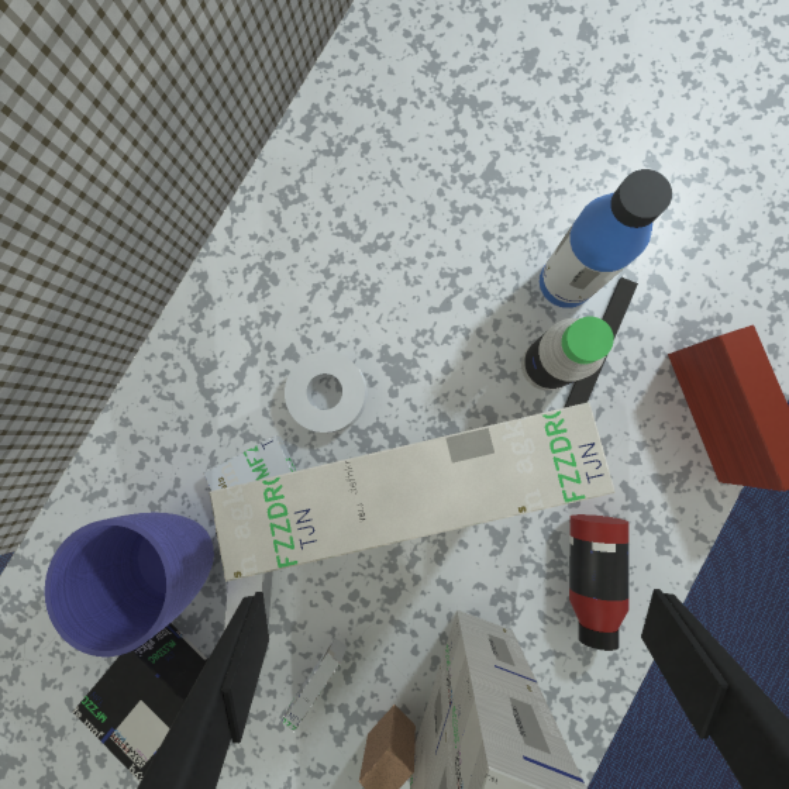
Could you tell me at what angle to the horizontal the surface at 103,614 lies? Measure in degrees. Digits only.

86

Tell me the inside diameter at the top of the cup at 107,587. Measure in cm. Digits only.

8.5

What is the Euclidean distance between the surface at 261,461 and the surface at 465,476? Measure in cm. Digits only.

25.6

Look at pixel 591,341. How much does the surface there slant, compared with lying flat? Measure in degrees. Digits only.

0

